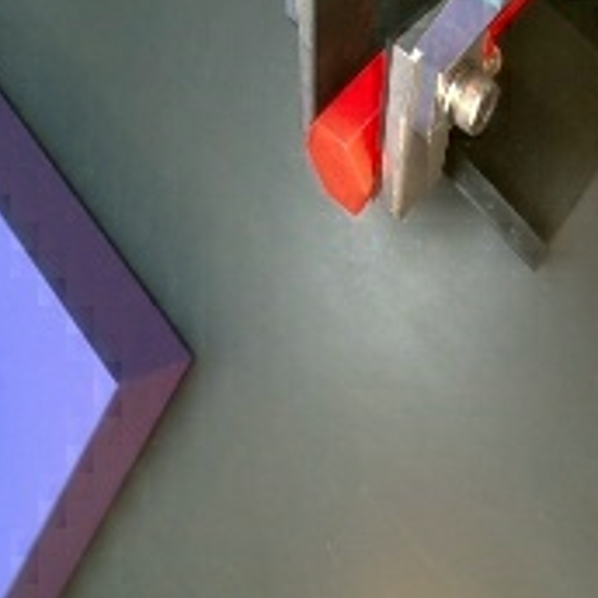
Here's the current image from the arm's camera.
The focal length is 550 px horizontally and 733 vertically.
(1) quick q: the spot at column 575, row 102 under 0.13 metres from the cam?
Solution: No.
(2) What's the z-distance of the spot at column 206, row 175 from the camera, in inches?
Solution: About 9.8 inches.
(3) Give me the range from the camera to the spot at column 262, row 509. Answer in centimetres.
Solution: About 24.8 centimetres.
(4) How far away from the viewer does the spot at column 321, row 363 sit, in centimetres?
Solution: About 23.3 centimetres.
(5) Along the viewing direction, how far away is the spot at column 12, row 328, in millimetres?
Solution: About 224 millimetres.
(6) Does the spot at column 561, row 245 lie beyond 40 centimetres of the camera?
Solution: No.
